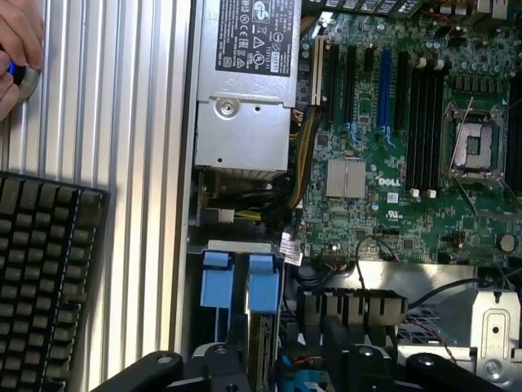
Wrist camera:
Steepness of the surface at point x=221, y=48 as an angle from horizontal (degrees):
3 degrees
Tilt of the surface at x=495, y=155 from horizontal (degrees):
4 degrees
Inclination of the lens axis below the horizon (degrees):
87 degrees
